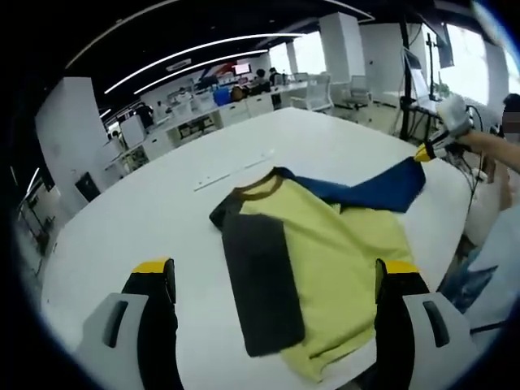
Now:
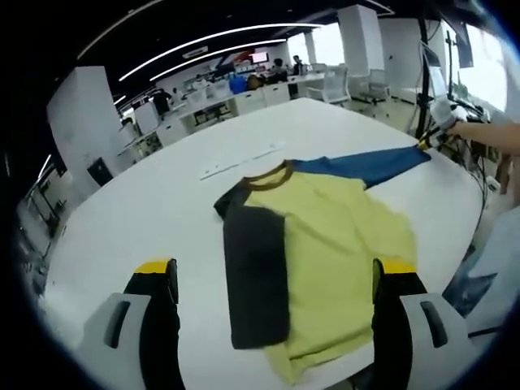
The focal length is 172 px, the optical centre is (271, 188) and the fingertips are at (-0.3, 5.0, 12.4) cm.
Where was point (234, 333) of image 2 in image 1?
[247, 341]
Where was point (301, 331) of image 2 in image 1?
[316, 329]
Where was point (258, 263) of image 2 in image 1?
[264, 268]
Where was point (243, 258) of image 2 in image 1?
[247, 265]
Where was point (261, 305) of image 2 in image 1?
[272, 309]
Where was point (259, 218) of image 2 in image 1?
[258, 225]
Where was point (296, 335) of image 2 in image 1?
[311, 333]
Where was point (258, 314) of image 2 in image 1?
[270, 318]
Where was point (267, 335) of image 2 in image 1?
[282, 338]
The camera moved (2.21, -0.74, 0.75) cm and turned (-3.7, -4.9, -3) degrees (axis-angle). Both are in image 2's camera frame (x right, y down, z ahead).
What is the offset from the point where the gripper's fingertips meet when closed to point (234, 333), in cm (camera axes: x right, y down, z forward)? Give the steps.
Same point in image 1: (247, 341)
Lens distortion: large, but it mostly cancels out here
With the camera's turn undone = (247, 341) rotated by (3.7, 4.9, 3) degrees = (256, 320)
Disparity in x = 256 - 234 = 22 px
Pixels from centre = 256 - 271 = -15 px
Depth = (focal length · move right - pixels from centre · move ahead) / disparity = (172 · 2.21 - (-15) · 0.75) / 22 = (380.12 - (-11.25)) / 22 = 391.37 / 22 = 17.8 cm
Right of the camera ≈ -5.5 cm
Down from the camera ≈ 21.1 cm
From the fingertips = (right, down, depth) - fingertips = (-5.5, 21.1, 17.8) - (-0.3, 5.0, 12.4) = (-5.2, 16.1, 5.4) cm
Between the fingers? no
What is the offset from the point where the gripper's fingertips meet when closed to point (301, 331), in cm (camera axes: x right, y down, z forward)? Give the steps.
Same point in image 1: (316, 329)
Lens distortion: large, but it mostly cancels out here
With the camera's turn undone = (316, 329) rotated by (3.7, 4.9, 3) degrees = (322, 317)
Disparity in x = 322 - 301 = 21 px
Pixels from centre = 322 - 271 = 51 px
Depth = (focal length · move right - pixels from centre · move ahead) / disparity = (172 · 2.21 - 51 · 0.75) / 21 = (380.12 - 38.25) / 21 = 341.87 / 21 = 16.3 cm
Right of the camera ≈ 3.9 cm
Down from the camera ≈ 18.6 cm
From the fingertips = (right, down, depth) - fingertips = (3.9, 18.6, 16.3) - (-0.3, 5.0, 12.4) = (4.2, 13.6, 3.9) cm
Between the fingers? no
